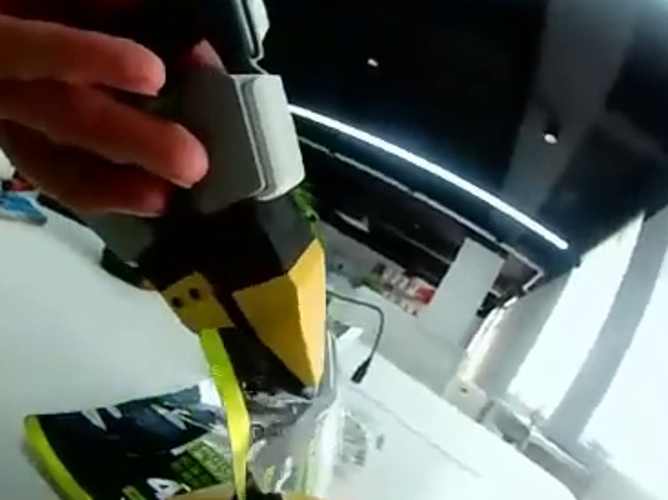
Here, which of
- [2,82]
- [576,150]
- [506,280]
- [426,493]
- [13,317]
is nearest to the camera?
[2,82]

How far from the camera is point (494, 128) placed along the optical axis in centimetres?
301.3

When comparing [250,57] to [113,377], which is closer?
[250,57]

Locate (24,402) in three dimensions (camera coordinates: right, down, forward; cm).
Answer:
(-13.7, 6.5, 12.1)

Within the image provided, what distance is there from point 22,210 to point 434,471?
1.800ft

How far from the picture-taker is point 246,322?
0.367 ft

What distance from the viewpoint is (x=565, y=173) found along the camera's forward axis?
9.452ft

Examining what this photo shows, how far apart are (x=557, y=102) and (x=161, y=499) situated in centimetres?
299.9

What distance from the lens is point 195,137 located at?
8.9cm

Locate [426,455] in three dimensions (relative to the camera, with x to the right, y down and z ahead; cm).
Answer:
(12.2, 24.5, 41.6)

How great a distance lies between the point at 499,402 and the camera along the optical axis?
230.7 cm

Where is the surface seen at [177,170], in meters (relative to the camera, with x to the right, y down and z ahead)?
(-0.035, -0.019, 0.081)

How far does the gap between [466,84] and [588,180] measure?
129.1 cm

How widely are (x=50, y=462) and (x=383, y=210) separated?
18.287ft

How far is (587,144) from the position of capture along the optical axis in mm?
2434

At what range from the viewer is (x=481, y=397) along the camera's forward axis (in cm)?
269.0

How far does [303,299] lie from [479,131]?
137.87 inches

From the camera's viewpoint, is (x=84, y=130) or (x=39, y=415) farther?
(x=39, y=415)

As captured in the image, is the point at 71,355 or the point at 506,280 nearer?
the point at 71,355

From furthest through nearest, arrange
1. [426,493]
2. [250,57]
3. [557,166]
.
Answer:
[557,166] > [426,493] > [250,57]

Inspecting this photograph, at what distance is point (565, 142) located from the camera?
2583 mm

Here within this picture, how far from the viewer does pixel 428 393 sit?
923 mm

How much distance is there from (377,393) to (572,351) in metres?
2.82
